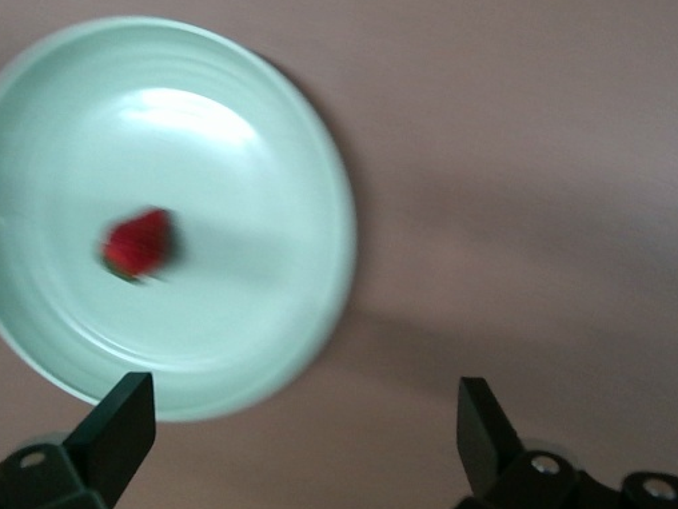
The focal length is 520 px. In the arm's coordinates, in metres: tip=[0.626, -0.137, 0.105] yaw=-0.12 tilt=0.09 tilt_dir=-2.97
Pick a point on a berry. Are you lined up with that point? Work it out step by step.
Berry: at (138, 243)
Spot straight below the gripper: (333, 317)
Error right in the picture ≈ -0.092 m
Error up in the picture ≈ 0.038 m
Picture right, in the arm's axes = (cos(yaw), sin(yaw)) = (cos(-0.12), sin(-0.12)) = (0.993, -0.120)
Picture up, in the arm's axes = (-sin(yaw), cos(yaw)) = (0.120, 0.993)
Move = error right × picture right + error up × picture up = -0.092 × (0.993, -0.120) + 0.038 × (0.120, 0.993) = (-0.087, 0.049) m
Target = tip + move = (0.626, -0.137) + (-0.087, 0.049) = (0.539, -0.088) m
Distance to move = √((-0.087)² + 0.049²) = 0.100 m
Lined up (within 0.02 m)? 0.100 ≥ 0.02, so no
